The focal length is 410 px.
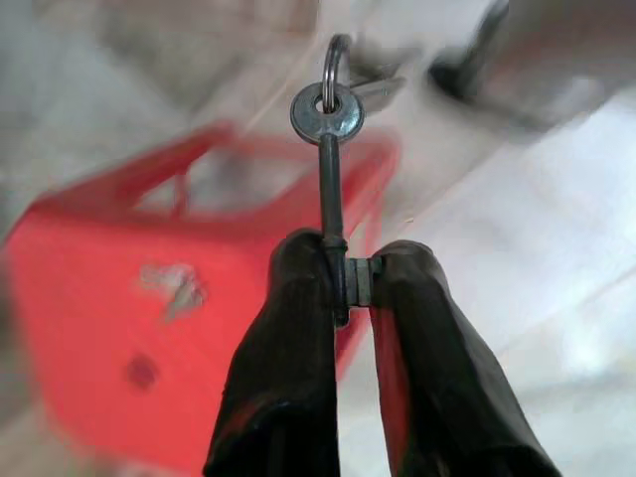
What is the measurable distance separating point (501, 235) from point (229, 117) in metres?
0.52

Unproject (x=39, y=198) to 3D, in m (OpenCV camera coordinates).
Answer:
(-0.255, -0.039, 0.365)

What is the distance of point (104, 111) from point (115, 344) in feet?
2.20

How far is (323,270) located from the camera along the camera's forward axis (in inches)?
3.42

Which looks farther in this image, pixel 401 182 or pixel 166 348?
pixel 401 182

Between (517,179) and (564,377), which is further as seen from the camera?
(564,377)

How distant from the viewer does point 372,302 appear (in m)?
0.09

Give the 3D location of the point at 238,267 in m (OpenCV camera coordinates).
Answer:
(-0.058, 0.019, 0.290)

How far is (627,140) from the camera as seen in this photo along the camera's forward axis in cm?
57.6

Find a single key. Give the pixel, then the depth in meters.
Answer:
(328, 179), 0.107 meters

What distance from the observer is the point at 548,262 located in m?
0.67

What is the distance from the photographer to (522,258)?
2.206 ft

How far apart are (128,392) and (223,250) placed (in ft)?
0.57

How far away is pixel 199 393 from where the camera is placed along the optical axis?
1.095 ft

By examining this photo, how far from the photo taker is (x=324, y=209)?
0.338ft

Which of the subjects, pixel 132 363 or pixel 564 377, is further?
pixel 564 377

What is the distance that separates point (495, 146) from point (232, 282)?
50.4 centimetres

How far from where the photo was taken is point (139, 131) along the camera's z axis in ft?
2.71
